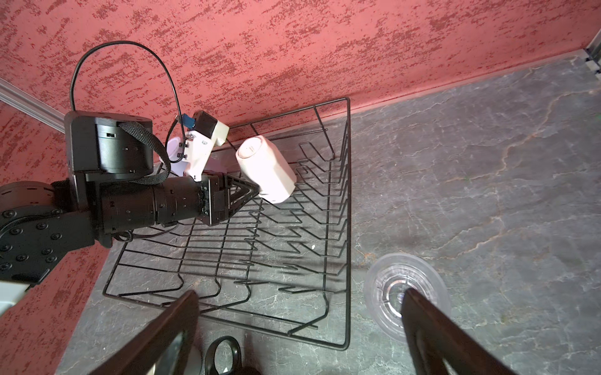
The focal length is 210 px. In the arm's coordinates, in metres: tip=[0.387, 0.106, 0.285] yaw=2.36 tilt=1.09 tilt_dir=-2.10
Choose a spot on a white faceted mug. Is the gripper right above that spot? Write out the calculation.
White faceted mug: at (264, 170)
Where the gripper would land: (375, 316)
Gap right in the picture ~ -0.124 m
Gap up in the picture ~ 0.197 m
Picture right, in the arm's axes = (cos(yaw), sin(yaw)) = (cos(2.36), sin(2.36)) = (-0.710, 0.704)
Picture up, in the arm's axes = (-sin(yaw), cos(yaw)) = (-0.704, -0.710)
Move = gap right * picture right + gap up * picture up = -0.124 * (-0.710, 0.704) + 0.197 * (-0.704, -0.710) = (-0.051, -0.227) m
New position = tip + move = (0.387, 0.106) + (-0.051, -0.227) = (0.336, -0.121) m
Distance to move = sqrt((-0.051)**2 + (-0.227)**2) = 0.233 m
Lined up (within 0.02 m)? 0.233 >= 0.02, so no
